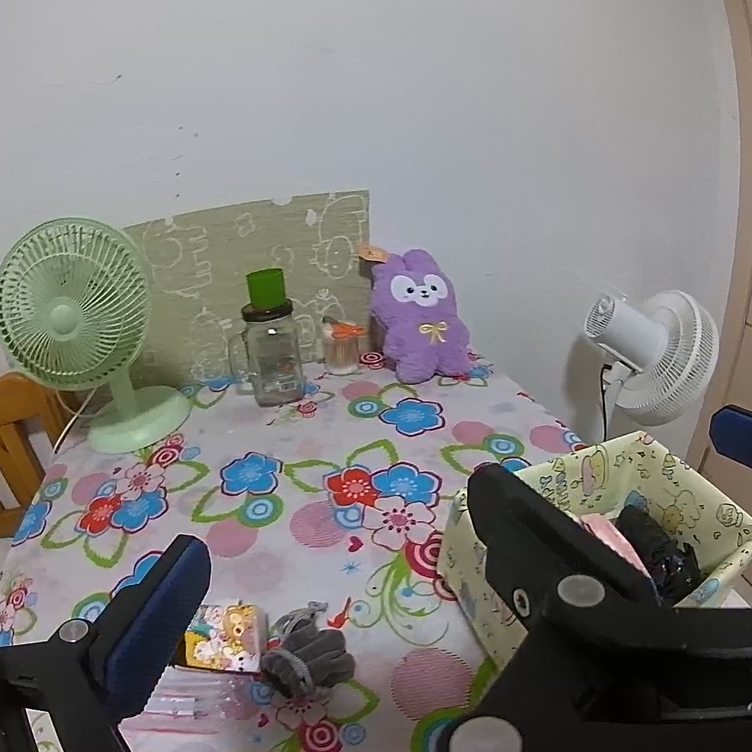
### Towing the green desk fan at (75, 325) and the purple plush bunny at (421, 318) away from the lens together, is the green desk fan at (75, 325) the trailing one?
yes

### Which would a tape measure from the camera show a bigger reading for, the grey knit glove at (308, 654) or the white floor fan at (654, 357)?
the white floor fan

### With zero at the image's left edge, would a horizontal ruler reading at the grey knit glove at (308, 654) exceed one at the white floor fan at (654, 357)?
no

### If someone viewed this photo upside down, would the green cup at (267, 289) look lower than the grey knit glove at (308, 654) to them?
yes

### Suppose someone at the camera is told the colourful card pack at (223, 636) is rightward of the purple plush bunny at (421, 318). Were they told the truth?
no

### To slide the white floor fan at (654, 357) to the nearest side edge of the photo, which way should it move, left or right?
right

